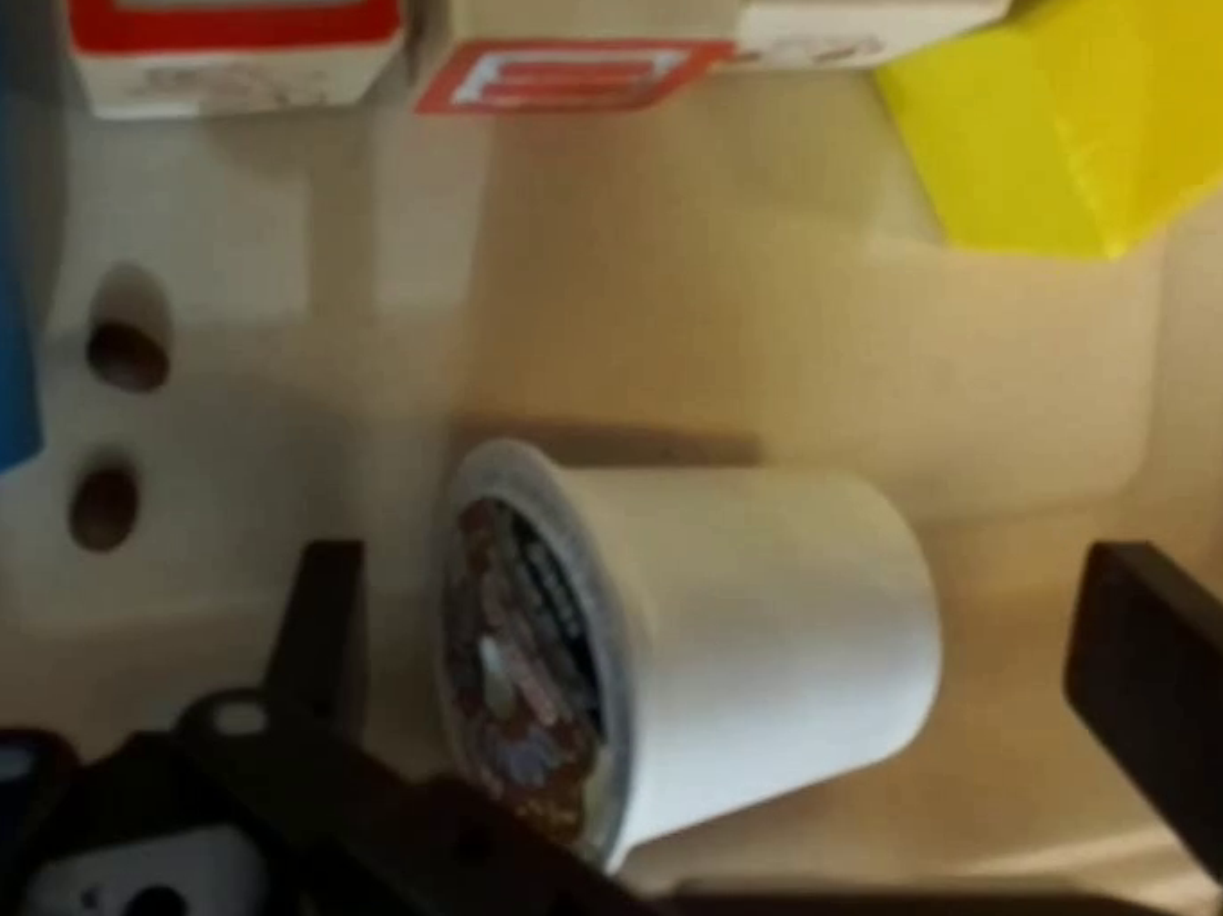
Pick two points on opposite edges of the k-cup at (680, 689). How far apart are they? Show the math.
Actual size ≈ 3.9 cm
Opposite edges: (664, 836), (705, 469)
Size in pixels = √((705 - 664)² + (836 - 469)²) = 369 px
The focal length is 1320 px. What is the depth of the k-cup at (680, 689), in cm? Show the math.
Depth = focal length × actual size / size in pixels = 1320 × 3.9 / 369 = 14.0 cm
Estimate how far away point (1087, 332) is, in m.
0.186
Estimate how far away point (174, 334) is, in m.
0.155
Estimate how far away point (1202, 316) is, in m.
0.190
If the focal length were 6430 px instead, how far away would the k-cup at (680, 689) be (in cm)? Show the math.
Depth = focal length × actual size / size in pixels = 6430 × 3.9 / 369 = 68.0 cm
